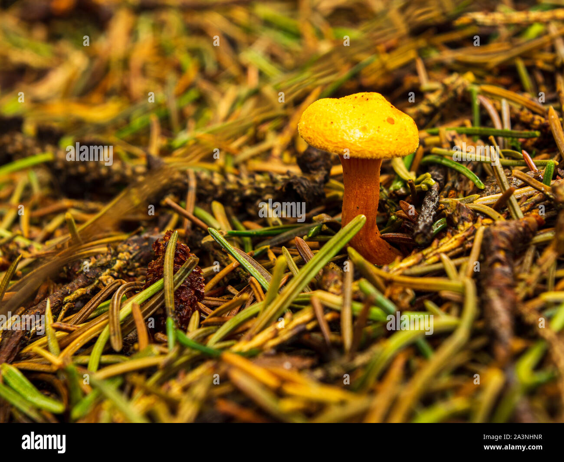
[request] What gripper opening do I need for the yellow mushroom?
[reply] ~16 millimeters.
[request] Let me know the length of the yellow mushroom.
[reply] ~25 millimeters.
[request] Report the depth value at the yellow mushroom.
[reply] ~79 millimeters.
